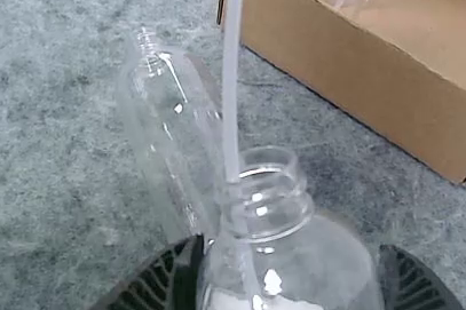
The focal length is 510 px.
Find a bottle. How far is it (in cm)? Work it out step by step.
Location: (165, 92)
Opposite edges: (130, 142), (220, 125)
Apparent size = √((220 - 130)² + (142 - 125)²) = 92 px
True size ≈ 4.0 cm
Depth = focal length · true size / apparent size = 510 · 4.0 / 92 = 22.2 cm
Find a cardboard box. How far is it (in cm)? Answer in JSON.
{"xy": [447, 62], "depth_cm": 29.3}
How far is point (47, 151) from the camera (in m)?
0.209
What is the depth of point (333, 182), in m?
0.232
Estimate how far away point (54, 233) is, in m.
0.191
